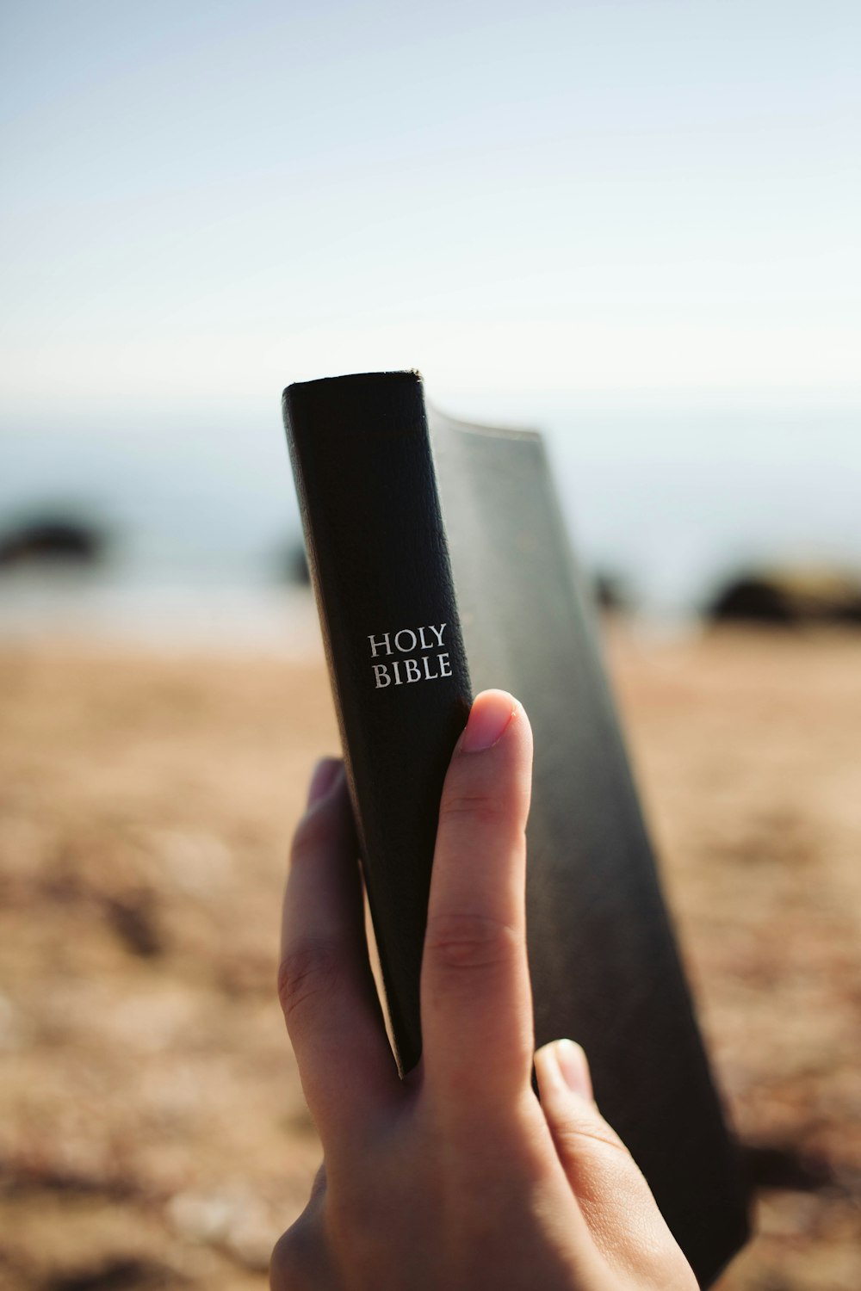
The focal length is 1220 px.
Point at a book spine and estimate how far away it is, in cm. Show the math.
Position in the image: (382, 640)
Opposite edges: (362, 377), (413, 1064)
Apparent size = √((413 − 362)² + (1064 − 377)²) = 689 px
True size ≈ 14.0 cm
Distance = focal length × true size / apparent size = 1220 × 14.0 / 689 = 24.8 cm
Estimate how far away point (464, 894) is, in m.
0.223
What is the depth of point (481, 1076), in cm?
21.8
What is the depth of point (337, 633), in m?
0.248
